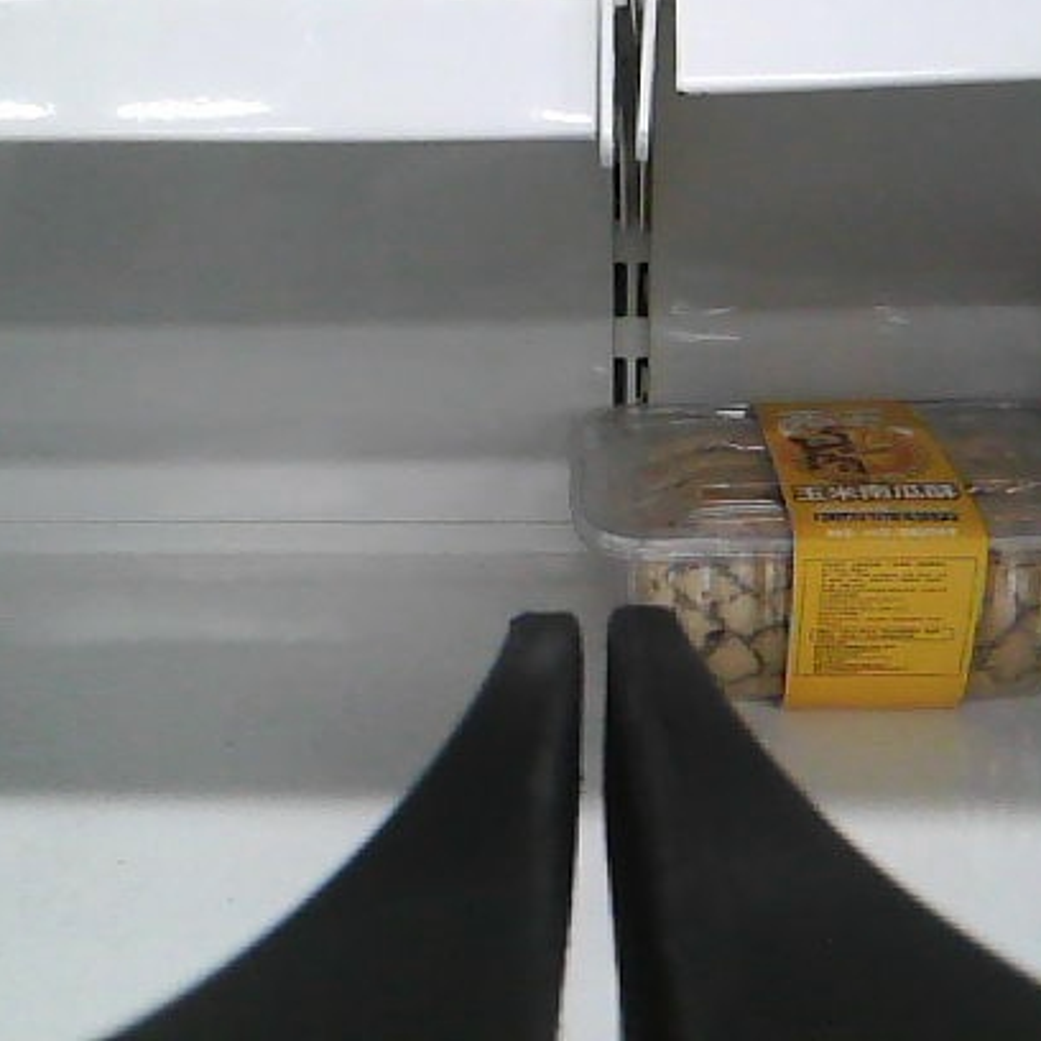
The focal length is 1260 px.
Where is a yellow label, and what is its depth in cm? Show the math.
Pixel: (889, 562)
Edge pixels: (795, 561), (985, 541)
Apparent span = sqrt((985 - 795)^2 + (561 - 541)^2) = 191 px
True span ≈ 6.9 cm
Depth = focal length * true span / apparent span = 1260 * 6.9 / 191 = 45.5 cm
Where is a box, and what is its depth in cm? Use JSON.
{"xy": [674, 491], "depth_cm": 51.7}
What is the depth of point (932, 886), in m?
0.41
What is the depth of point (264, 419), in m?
0.64
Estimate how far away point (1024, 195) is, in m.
0.59
